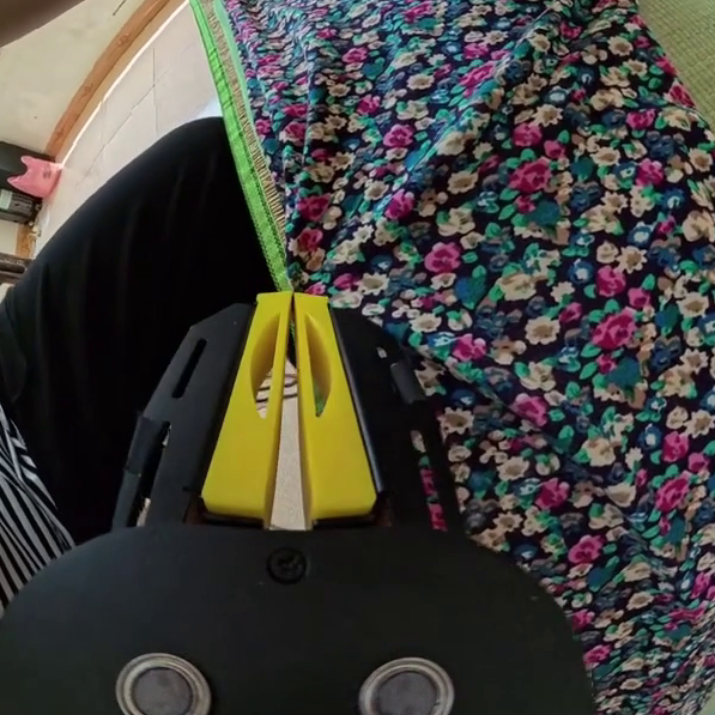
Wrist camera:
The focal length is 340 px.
Prompt: Tell me the distance from the viewpoint to point [356, 207].
Response: Roughly 17.8 cm from the viewpoint.

Prompt: i need the depth for point [164, 104]
Response: Somewhere near 121.0 cm.

Prompt: What is the depth value of point [483, 465]?
Response: About 16.3 cm.

